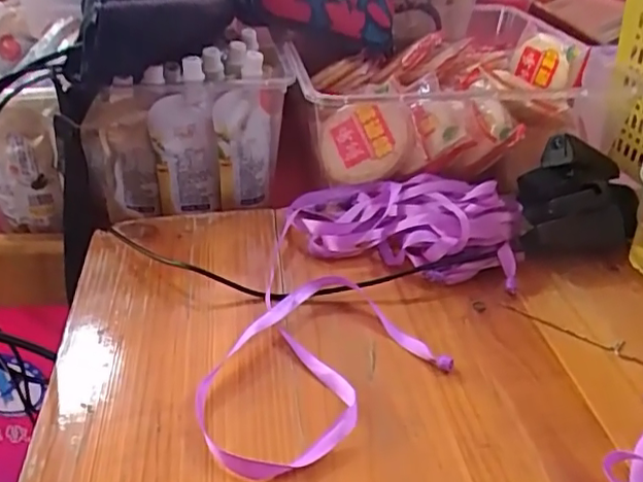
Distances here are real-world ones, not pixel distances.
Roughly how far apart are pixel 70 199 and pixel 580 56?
1.667ft

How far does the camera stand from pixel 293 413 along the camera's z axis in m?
0.336

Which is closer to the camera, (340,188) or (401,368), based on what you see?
(401,368)

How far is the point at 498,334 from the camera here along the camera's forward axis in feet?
1.297

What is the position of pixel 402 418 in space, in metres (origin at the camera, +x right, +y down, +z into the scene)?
(0.044, 0.098, 0.331)

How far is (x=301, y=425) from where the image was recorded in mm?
334

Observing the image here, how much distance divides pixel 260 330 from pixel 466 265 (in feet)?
0.521

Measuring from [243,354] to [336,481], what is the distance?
10.1cm

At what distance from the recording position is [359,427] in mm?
323

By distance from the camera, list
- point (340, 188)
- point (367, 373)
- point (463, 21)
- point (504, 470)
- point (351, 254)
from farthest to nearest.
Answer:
point (463, 21) > point (340, 188) > point (351, 254) > point (367, 373) > point (504, 470)

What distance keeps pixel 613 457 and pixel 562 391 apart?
53 mm

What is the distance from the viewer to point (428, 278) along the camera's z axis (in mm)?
428

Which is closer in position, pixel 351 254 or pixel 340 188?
pixel 351 254

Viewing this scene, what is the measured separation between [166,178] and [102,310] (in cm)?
16.4

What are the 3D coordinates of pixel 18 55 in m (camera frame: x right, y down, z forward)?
(-0.301, -0.184, 0.592)

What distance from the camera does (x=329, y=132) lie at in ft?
1.927

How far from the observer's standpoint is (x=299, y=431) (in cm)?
33.3

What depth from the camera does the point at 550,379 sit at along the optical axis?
356 millimetres

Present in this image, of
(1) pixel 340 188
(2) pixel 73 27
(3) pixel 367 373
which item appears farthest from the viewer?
(2) pixel 73 27

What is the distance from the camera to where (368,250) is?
457mm

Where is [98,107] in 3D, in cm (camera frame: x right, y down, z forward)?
(-19.1, -11.4, 51.2)

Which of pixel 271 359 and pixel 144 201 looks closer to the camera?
pixel 271 359

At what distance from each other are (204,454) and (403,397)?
0.373ft
